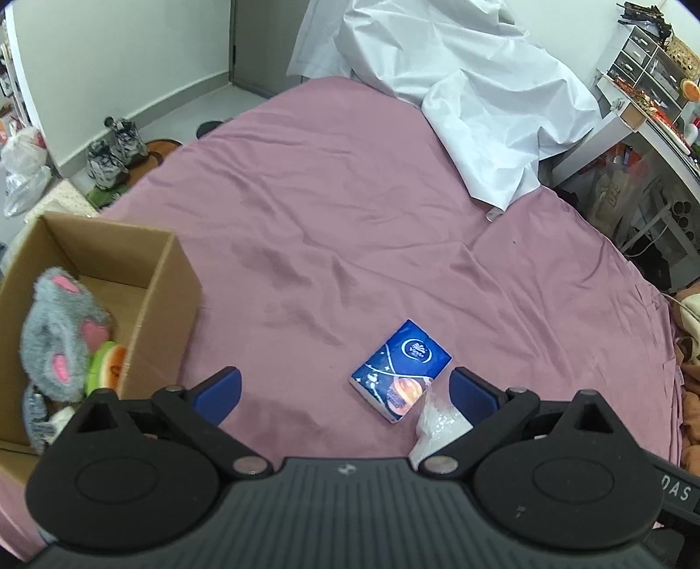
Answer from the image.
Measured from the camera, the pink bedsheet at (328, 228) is 33.4 centimetres away.
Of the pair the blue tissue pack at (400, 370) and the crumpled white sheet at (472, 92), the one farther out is the crumpled white sheet.
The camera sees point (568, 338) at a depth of 31.6 centimetres.
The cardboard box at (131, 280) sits 25.4 centimetres from the camera.
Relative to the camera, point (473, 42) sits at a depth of 50.5 centimetres.
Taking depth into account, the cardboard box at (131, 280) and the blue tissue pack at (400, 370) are 25.1 centimetres apart.
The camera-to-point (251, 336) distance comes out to 26.8 centimetres.
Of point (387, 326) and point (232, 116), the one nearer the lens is point (387, 326).
